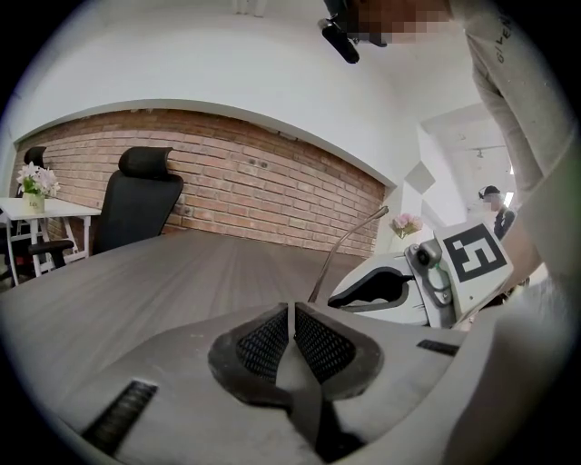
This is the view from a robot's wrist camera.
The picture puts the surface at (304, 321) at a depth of 3.6 in.
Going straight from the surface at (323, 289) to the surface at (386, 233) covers 42.4 in.
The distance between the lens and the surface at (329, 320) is 2.9 in.
